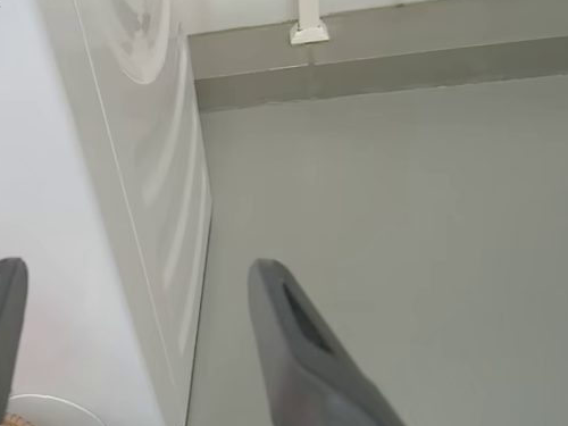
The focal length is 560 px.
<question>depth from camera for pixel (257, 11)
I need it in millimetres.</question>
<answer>1322</answer>
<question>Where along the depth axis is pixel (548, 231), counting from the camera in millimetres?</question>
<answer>841</answer>
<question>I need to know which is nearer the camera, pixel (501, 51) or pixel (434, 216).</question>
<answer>pixel (434, 216)</answer>
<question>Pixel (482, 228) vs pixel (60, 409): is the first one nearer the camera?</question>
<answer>Nope</answer>
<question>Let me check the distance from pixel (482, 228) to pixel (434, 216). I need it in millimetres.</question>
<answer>61</answer>
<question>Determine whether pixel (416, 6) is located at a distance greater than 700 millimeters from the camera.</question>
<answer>Yep</answer>
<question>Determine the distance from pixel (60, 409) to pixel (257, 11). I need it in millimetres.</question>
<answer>1074</answer>
